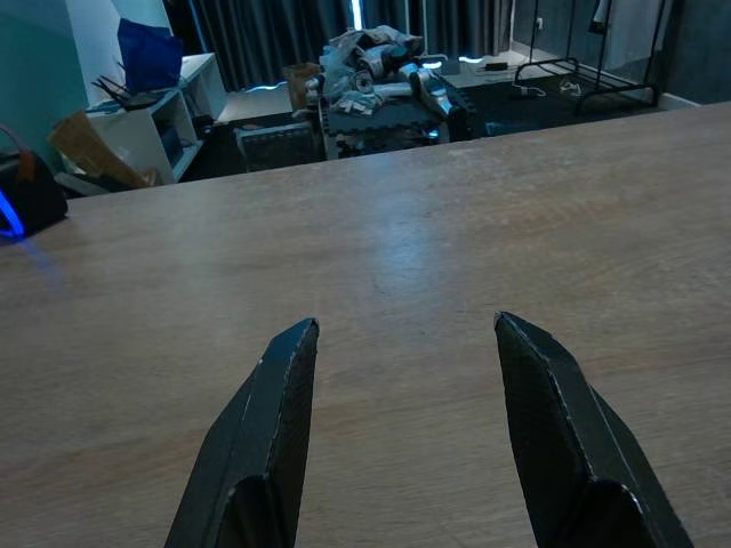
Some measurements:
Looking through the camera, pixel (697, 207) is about 17.0 inches away.
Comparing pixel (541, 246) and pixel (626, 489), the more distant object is pixel (541, 246).
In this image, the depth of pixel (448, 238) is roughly 16.8 inches.
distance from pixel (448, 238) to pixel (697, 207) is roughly 9.0 inches
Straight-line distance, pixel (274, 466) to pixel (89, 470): 10.1 inches.
